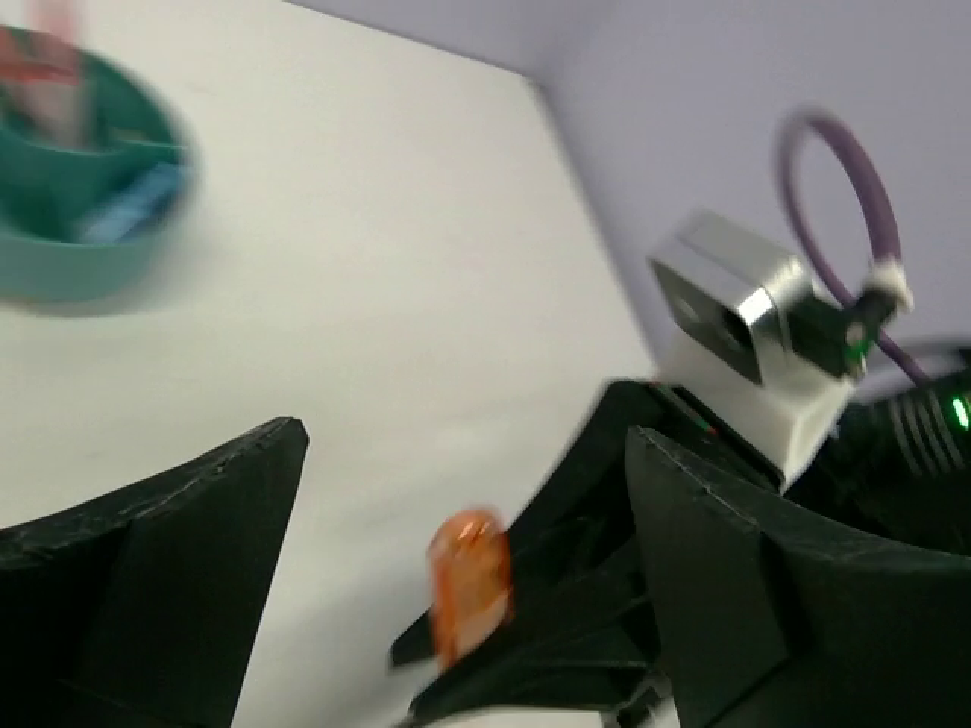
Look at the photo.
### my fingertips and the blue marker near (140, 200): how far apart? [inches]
Approx. 13.1 in

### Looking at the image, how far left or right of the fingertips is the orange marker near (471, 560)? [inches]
Right: 0.1 in

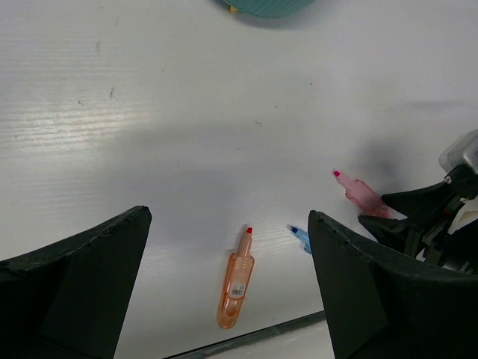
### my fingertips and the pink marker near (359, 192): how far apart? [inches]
Approx. 10.3 in

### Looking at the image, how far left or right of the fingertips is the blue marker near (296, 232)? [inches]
Right: 2.8 in

